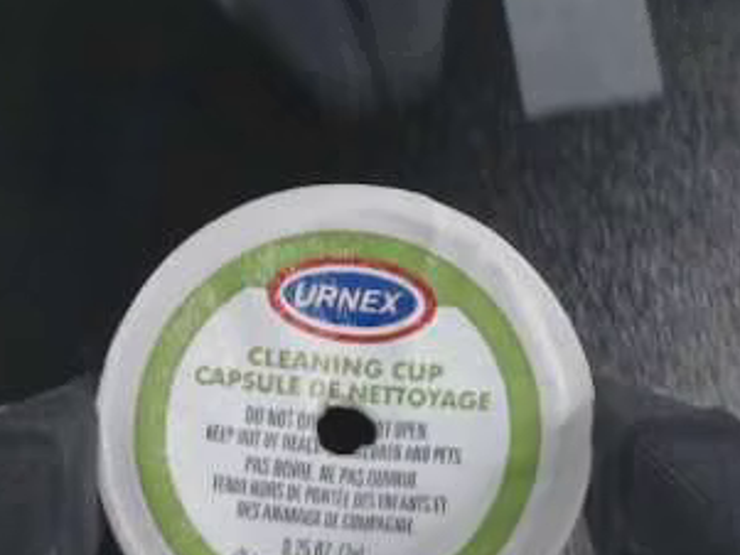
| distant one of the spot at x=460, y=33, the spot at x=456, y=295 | the spot at x=460, y=33 |
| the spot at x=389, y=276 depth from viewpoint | 4.9 inches |
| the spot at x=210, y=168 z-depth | 7.8 inches |
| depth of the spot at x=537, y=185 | 7.8 inches |
